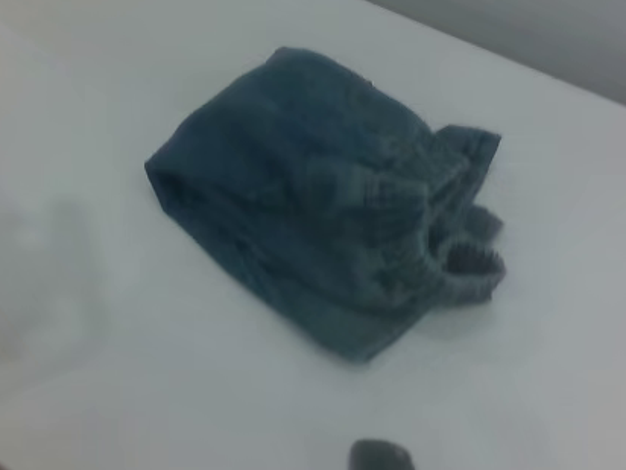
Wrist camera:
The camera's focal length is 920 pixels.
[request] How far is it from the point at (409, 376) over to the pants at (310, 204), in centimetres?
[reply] Somewhere around 14.2cm.
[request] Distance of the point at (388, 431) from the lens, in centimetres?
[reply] The point at (388, 431) sits about 62.4cm away.
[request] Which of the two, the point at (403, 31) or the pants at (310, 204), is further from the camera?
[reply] The point at (403, 31) is further.
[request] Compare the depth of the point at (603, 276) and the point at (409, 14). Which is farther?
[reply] My answer is the point at (409, 14).
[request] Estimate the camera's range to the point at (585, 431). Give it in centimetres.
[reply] The point at (585, 431) sits about 63.6cm away.
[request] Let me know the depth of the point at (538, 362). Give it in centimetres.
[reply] I'd say 66.8cm.
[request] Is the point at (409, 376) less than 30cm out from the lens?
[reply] no
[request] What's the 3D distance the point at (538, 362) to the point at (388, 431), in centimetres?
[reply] That's roughly 12.5cm.
